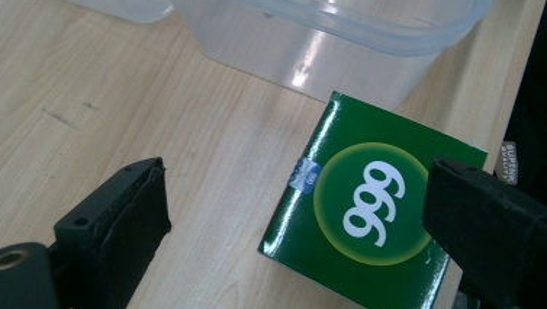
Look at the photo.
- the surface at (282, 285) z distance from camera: 21 centimeters
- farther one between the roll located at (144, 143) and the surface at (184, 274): no roll in view
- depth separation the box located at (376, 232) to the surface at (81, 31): 14 centimeters
